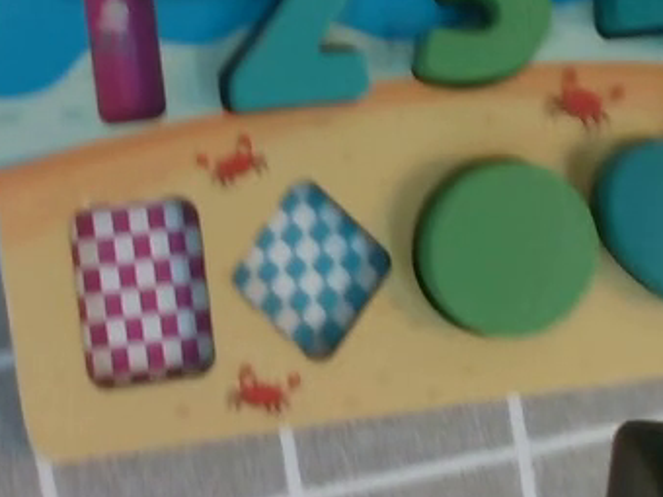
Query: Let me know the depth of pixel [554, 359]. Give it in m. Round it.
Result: around 0.26 m
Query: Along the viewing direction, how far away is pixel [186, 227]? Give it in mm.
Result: around 232 mm
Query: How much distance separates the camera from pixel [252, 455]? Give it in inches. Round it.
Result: around 10 in
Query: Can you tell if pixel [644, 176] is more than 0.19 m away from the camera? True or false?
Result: true
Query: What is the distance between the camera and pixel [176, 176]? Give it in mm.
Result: around 228 mm
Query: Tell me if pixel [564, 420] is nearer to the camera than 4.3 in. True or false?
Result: false
